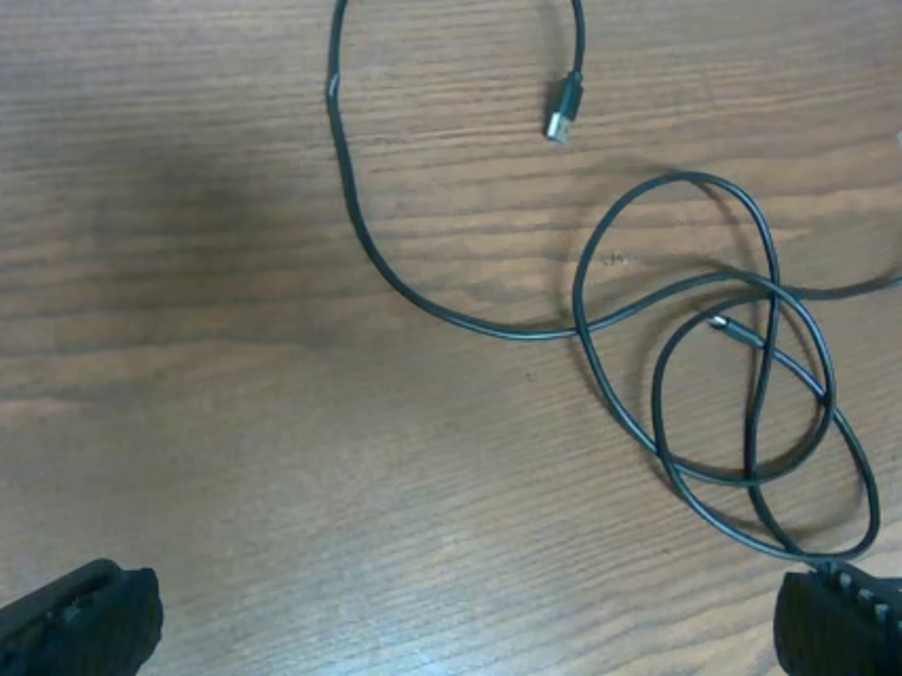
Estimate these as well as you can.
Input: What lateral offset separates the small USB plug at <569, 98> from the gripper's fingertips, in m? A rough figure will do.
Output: That's 0.05 metres right.
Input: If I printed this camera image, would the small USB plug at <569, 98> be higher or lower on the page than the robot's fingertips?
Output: In the camera image, the small USB plug at <569, 98> appears higher than the robot's fingertips.
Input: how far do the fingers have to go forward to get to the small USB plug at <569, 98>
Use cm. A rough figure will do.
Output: 30 centimetres from the fingertips.
